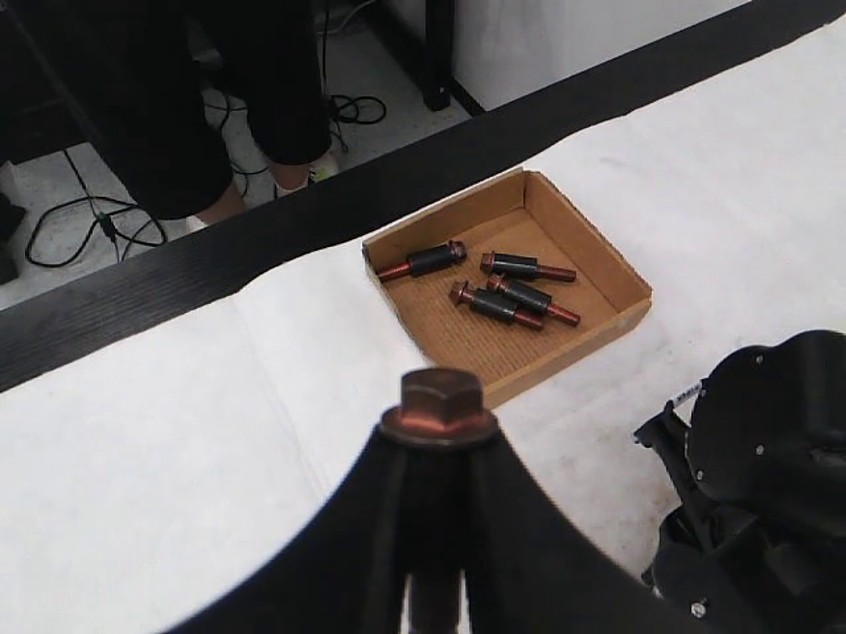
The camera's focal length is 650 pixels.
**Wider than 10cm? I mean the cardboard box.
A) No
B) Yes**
B)

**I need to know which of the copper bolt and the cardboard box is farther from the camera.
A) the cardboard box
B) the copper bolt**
A)

